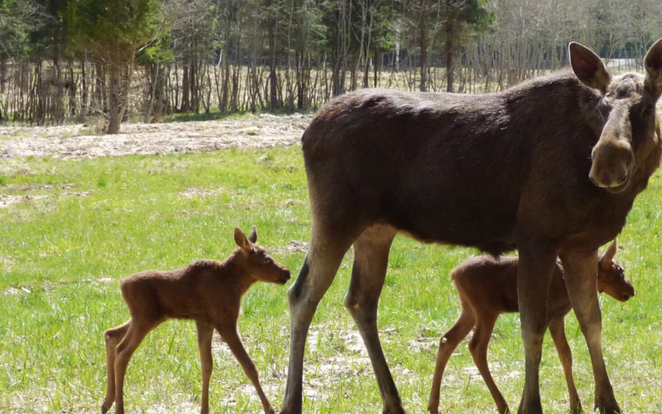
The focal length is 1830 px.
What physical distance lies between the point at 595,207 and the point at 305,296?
2673mm

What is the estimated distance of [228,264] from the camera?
1520 centimetres

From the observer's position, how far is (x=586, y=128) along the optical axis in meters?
12.5

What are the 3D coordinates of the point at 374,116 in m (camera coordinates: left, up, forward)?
(-0.33, 0.68, 13.77)

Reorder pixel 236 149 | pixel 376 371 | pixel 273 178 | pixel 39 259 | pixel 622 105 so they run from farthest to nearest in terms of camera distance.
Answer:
pixel 236 149, pixel 273 178, pixel 39 259, pixel 376 371, pixel 622 105

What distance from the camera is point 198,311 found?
48.4ft

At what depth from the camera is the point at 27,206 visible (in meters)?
43.4

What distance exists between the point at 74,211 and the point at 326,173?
28.4m

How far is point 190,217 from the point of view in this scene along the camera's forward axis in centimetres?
3923

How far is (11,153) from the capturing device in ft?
201

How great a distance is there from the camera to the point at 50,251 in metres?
33.1

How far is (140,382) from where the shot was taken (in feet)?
54.4

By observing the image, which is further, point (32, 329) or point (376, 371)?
point (32, 329)

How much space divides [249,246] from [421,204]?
235cm

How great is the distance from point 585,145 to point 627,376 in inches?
173

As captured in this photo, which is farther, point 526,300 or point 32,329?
point 32,329

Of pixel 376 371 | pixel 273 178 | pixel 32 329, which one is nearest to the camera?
pixel 376 371

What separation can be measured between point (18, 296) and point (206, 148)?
37.6 metres

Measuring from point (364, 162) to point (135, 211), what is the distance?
28.3 meters

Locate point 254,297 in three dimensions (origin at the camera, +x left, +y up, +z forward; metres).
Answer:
(1.00, -1.17, 23.73)

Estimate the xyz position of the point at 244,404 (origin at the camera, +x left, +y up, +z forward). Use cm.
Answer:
(72, -165, 1525)

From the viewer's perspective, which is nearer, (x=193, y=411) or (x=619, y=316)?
(x=193, y=411)

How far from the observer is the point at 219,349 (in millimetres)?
19211
